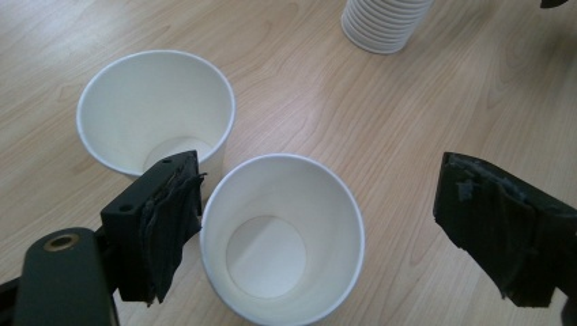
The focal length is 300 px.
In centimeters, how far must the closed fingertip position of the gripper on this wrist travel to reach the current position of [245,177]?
4.6

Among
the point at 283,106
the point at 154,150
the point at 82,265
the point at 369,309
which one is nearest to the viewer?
the point at 82,265

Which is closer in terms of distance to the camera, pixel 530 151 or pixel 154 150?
pixel 154 150

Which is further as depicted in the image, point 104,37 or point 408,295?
point 104,37

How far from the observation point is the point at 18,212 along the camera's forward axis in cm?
18.4

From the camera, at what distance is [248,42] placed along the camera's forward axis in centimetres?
27.6

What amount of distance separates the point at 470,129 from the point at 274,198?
207 mm

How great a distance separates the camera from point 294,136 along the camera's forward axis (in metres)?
0.240

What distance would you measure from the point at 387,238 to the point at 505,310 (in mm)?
96

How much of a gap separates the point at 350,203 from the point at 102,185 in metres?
0.167

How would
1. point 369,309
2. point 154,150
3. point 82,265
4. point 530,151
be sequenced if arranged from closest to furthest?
point 82,265
point 369,309
point 154,150
point 530,151

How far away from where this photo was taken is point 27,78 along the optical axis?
224 mm

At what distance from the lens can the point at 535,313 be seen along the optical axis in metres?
0.211

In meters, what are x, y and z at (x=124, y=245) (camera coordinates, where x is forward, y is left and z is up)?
(0.065, 0.036, -0.018)

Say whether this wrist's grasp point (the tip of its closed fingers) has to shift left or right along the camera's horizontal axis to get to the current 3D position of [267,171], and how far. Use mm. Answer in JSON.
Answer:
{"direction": "left", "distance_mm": 21}

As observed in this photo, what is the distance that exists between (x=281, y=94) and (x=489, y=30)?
0.906 feet

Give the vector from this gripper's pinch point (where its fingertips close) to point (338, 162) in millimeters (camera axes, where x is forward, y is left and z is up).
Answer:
(125, -30, 3)

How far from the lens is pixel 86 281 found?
0.173 ft

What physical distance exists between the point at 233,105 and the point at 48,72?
0.185 meters

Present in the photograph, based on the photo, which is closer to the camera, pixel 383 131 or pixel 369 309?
pixel 369 309

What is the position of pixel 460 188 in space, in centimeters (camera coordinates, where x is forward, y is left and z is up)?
(8.6, -5.0, -0.7)

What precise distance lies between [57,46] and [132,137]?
0.133 m

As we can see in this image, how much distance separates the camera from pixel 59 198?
191 millimetres

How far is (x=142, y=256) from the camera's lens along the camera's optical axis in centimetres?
6.5

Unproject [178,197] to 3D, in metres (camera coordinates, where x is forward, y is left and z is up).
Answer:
(0.081, 0.030, -0.009)

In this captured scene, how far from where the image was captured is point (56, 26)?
249 millimetres

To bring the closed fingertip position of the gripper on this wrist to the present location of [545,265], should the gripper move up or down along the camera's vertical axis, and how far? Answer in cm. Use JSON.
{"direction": "down", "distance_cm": 2.1}
